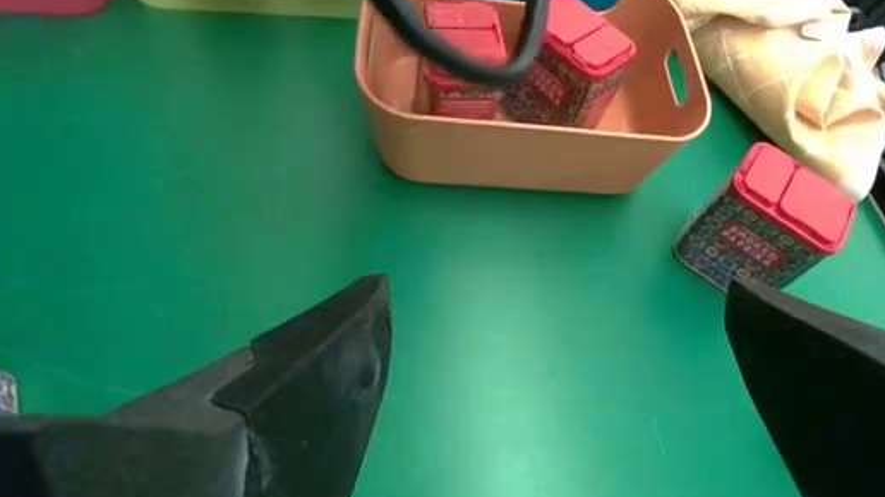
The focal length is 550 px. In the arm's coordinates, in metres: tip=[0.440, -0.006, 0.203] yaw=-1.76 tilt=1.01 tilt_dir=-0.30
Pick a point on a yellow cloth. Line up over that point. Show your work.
Yellow cloth: at (781, 31)
Where the gripper would land: (464, 483)
Offset right in the picture ≈ 0.226 m
Offset up in the picture ≈ 0.321 m
Picture right, in the arm's axes = (cos(yaw), sin(yaw)) = (cos(-1.76), sin(-1.76)) = (-0.188, -0.982)
Picture up, in the arm's axes = (-sin(yaw), cos(yaw)) = (0.982, -0.188)
Move = offset right × picture right + offset up × picture up = 0.226 × (-0.188, -0.982) + 0.321 × (0.982, -0.188) = (0.273, -0.282) m
New position = tip + move = (0.440, -0.006) + (0.273, -0.282) = (0.713, -0.288) m
Length of the move = √(0.273² + (-0.282)²) = 0.392 m
Lined up before the move (within 0.02 m)? 0.392 ≥ 0.02, so no
